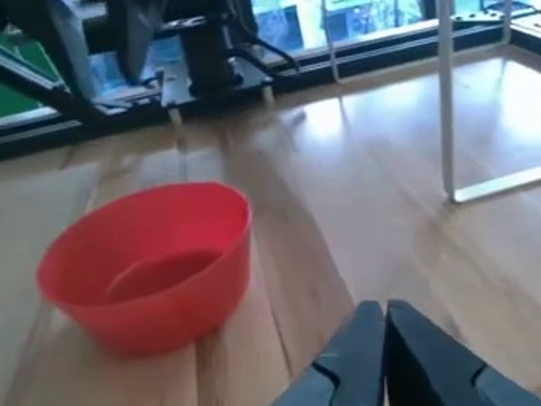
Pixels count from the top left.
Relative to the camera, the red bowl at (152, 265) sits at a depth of 0.347 m.
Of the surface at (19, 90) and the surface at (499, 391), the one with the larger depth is the surface at (19, 90).
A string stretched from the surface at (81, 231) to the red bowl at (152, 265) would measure 0.049 m.
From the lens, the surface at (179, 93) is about 0.610 m away.
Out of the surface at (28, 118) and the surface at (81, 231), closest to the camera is the surface at (81, 231).
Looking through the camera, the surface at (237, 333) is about 0.278 m away.
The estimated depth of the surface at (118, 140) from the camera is 0.596 m.
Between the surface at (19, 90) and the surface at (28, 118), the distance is 0.085 m.
